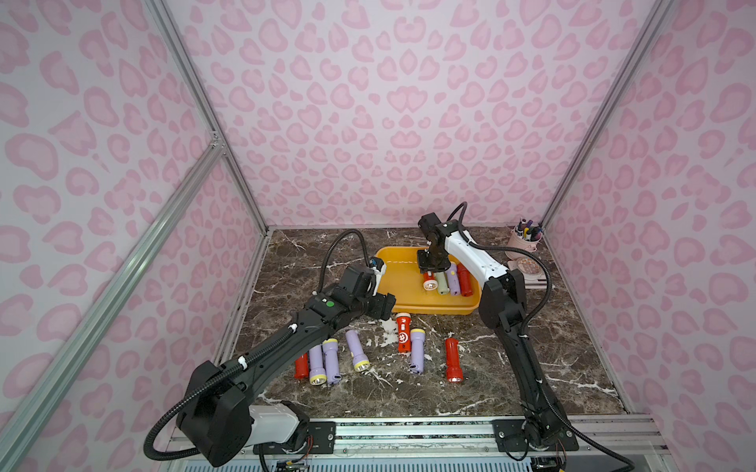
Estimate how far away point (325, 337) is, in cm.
57.0
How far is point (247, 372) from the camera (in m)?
0.44
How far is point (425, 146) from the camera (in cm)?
100.5
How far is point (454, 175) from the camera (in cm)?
108.9
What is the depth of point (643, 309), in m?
0.80
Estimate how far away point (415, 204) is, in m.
1.18
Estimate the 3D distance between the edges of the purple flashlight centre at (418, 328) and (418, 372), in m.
0.12
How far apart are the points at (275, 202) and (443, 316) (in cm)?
78.0
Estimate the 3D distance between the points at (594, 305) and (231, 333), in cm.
121.3
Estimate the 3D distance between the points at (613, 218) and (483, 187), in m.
0.42
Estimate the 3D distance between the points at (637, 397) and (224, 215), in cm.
137.8
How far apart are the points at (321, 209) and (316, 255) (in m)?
0.20
